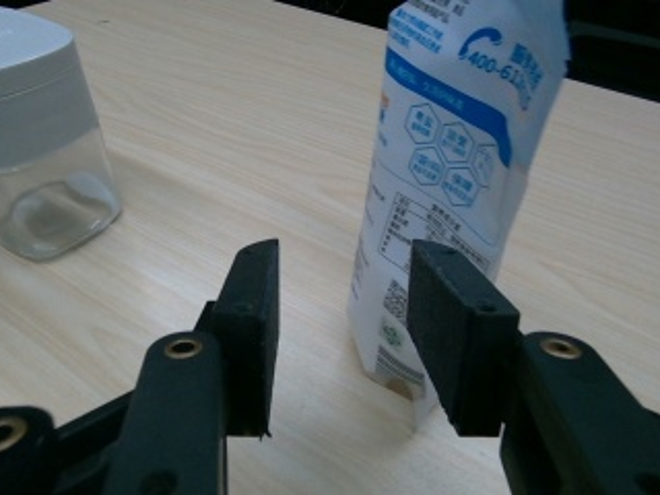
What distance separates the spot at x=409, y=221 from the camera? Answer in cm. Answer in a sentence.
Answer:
I'd estimate 15.8 cm.
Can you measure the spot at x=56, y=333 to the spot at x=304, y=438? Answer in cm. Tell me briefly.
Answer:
Around 14.0 cm.
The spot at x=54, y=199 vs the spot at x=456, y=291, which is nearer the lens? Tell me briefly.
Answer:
Should be the spot at x=456, y=291.
